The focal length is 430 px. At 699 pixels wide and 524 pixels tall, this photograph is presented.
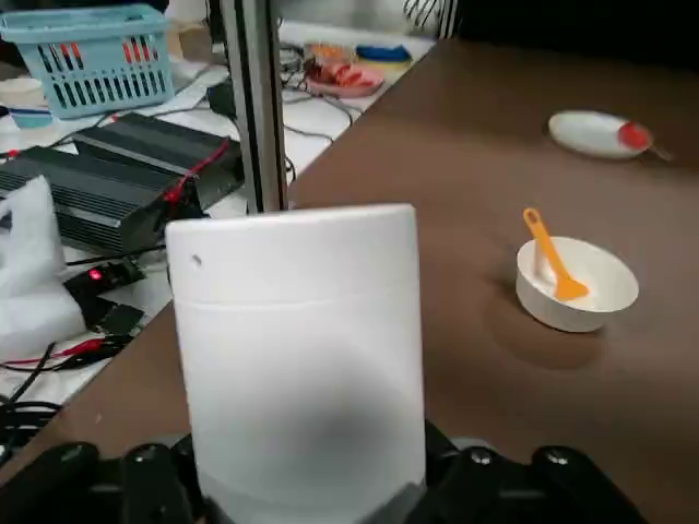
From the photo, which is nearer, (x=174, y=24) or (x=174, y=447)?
(x=174, y=447)

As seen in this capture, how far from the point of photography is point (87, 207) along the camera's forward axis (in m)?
0.48

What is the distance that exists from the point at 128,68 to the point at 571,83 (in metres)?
1.08

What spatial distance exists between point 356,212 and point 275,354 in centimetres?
3.2

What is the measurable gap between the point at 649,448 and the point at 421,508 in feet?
1.22

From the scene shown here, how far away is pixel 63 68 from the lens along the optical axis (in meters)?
0.75

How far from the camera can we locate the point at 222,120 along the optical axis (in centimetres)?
83.4

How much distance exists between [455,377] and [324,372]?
0.34m

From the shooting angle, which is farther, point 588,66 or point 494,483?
point 588,66

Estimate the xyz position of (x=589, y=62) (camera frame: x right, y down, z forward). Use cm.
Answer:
(74.8, -64.6, 132.0)

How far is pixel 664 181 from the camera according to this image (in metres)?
0.71

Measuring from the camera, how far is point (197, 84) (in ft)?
3.23

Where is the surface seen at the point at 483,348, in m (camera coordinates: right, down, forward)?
(0.131, 0.080, 0.419)

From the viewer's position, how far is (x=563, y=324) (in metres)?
0.43

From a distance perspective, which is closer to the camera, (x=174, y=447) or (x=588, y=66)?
(x=174, y=447)

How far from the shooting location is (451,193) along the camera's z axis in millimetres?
649

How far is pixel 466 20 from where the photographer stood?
1.45 metres

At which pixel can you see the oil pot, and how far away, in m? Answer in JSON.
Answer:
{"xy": [306, 349], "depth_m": 0.082}
